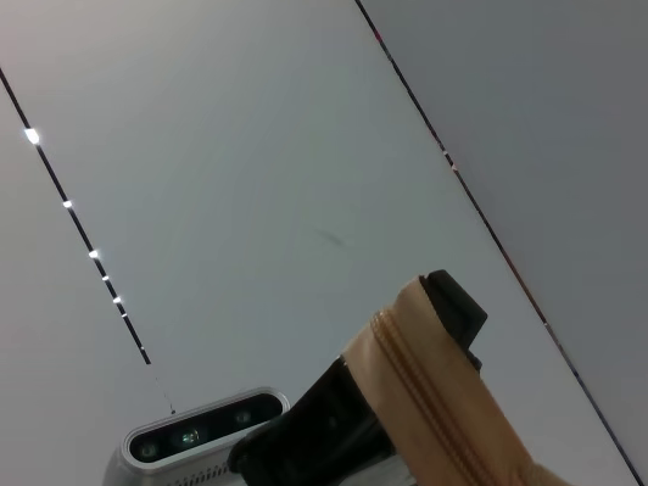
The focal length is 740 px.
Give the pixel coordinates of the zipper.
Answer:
(443, 425)

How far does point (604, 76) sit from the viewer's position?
65.3cm

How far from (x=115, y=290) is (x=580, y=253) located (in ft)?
1.658

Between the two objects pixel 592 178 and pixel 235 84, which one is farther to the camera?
pixel 235 84

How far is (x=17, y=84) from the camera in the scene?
857 mm

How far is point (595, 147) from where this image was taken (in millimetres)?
703

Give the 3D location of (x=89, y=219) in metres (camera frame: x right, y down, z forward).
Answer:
(-0.264, -0.026, 0.830)

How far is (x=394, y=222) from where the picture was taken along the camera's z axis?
89.0 cm

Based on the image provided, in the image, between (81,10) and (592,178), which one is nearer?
(592,178)

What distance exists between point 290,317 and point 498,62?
1.167 feet

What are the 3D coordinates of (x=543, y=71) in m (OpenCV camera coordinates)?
(0.211, -0.165, 0.716)

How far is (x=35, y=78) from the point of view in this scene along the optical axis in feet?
2.832

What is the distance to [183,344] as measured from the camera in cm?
81.3

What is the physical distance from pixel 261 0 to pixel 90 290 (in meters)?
0.421

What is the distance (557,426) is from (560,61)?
0.420 metres

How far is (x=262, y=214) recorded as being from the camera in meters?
0.866

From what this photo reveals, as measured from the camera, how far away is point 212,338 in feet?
2.690
